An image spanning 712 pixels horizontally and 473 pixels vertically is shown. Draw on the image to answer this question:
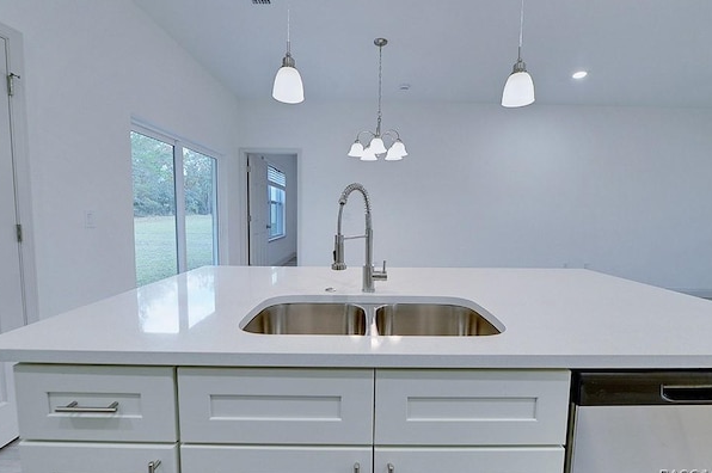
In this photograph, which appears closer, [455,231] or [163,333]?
[163,333]

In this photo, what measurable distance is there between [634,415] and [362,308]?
2.72 ft

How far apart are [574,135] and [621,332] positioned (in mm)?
4523

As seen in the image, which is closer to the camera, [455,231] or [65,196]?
[65,196]

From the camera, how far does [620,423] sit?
2.40 ft

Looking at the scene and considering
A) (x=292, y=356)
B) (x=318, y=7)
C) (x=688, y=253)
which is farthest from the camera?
(x=688, y=253)

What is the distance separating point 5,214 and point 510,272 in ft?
8.43

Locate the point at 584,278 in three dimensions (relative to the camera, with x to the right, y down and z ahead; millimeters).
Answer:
(1134, 210, 1525)

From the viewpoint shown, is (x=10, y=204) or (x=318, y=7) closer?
(x=10, y=204)

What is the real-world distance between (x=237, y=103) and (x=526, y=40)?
3.51m

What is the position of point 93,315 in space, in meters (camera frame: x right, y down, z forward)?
(-0.78, 0.24, 0.96)

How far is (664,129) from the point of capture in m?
4.28

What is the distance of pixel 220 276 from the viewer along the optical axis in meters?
1.55

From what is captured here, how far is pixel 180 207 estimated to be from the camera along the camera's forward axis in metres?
3.16

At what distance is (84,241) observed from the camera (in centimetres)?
198

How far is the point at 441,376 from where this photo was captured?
0.73 meters

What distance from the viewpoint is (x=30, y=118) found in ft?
5.50

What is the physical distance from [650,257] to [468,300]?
505 centimetres

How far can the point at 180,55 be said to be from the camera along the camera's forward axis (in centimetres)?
296

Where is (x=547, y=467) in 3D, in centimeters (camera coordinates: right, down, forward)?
(46, 56, 75)

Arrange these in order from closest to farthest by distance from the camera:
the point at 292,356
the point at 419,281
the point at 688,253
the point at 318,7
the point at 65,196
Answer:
1. the point at 292,356
2. the point at 419,281
3. the point at 65,196
4. the point at 318,7
5. the point at 688,253

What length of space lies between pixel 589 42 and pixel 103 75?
12.6 feet

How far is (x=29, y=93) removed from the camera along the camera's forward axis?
65.6 inches
